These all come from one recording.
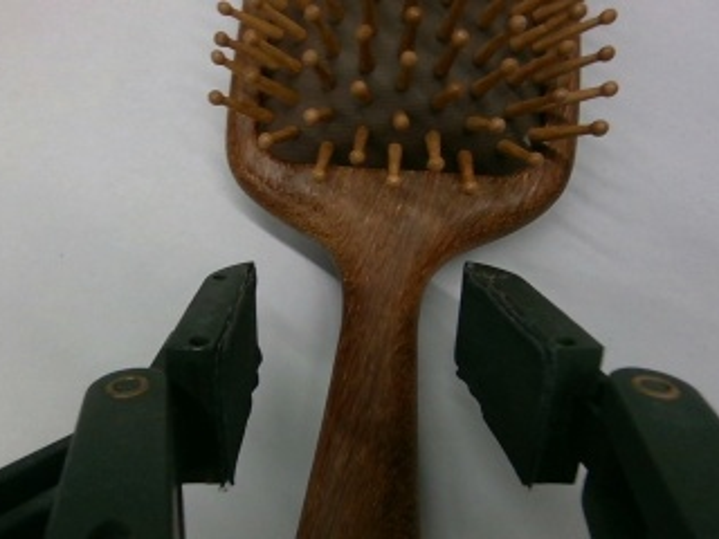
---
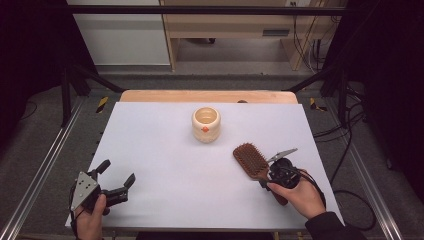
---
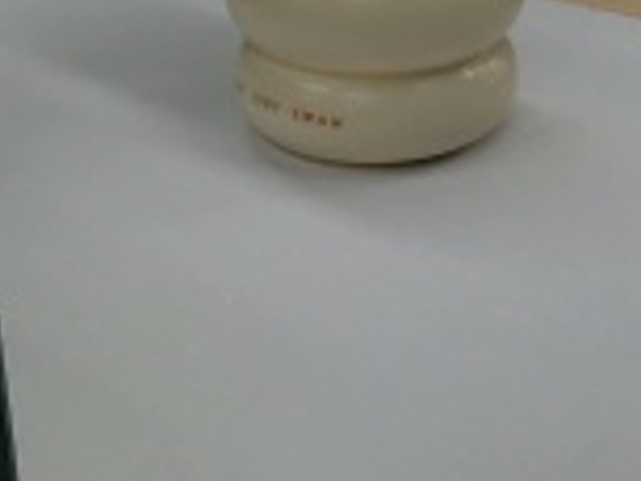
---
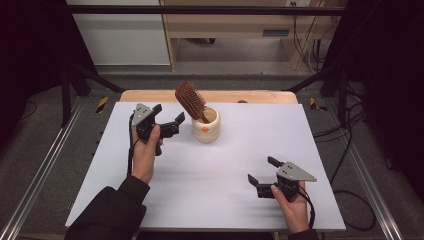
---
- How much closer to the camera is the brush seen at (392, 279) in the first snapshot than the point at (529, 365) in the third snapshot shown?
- 11 cm
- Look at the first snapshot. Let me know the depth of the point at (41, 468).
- 6 cm
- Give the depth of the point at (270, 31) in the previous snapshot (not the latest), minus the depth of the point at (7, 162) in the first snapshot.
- 17 cm
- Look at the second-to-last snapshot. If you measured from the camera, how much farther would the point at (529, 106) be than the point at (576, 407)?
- 14 cm
